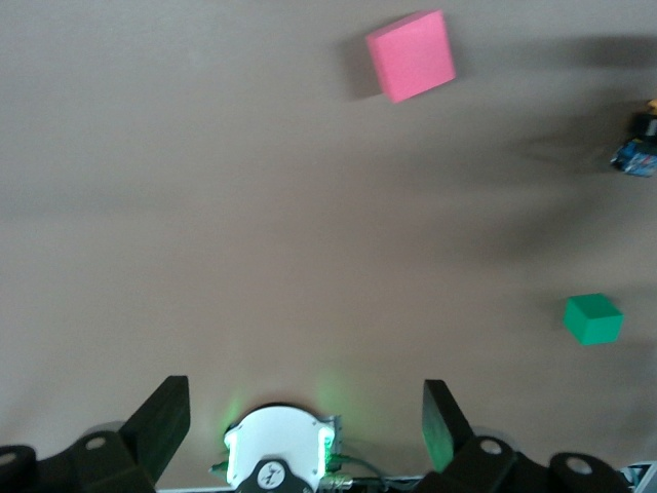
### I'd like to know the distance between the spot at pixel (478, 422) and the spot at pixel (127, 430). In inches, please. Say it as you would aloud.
Twenty-nine inches

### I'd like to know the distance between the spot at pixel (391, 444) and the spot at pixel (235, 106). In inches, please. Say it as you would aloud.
Twenty-five inches

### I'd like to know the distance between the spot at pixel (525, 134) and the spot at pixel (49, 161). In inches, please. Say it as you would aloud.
Twenty-one inches

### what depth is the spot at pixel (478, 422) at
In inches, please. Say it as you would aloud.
Twenty-eight inches

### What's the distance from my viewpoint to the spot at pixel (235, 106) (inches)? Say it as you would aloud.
Seventeen inches

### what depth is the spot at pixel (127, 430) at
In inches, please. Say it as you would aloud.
Five inches

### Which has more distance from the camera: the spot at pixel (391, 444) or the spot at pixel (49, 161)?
The spot at pixel (391, 444)

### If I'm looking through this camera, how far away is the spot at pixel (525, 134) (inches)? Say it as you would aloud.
Eighteen inches

